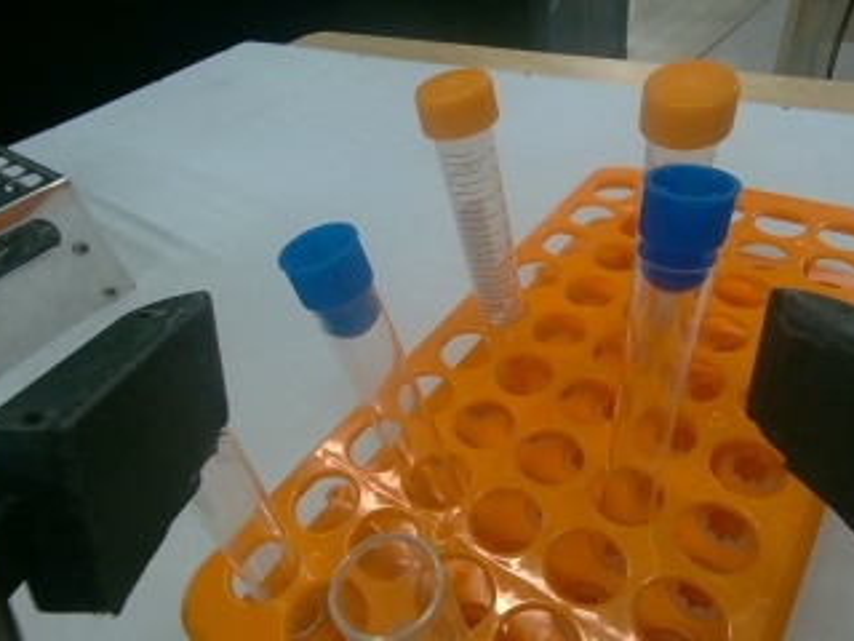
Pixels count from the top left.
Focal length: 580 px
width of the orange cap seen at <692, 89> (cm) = 2
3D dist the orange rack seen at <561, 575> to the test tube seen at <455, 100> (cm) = 12
